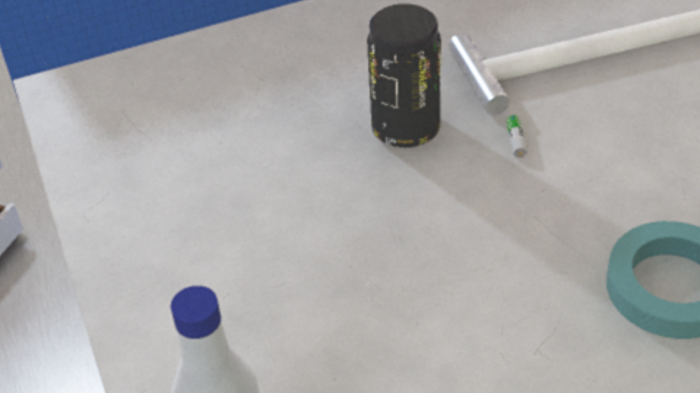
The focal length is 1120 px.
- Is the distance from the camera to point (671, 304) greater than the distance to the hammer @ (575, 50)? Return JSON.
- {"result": false}
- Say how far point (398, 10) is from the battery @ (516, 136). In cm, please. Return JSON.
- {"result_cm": 17.4}
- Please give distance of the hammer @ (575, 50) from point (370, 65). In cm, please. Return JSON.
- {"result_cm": 25.2}
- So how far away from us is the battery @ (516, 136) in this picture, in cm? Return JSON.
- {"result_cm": 112.1}
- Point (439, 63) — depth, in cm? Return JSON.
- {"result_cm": 108.2}
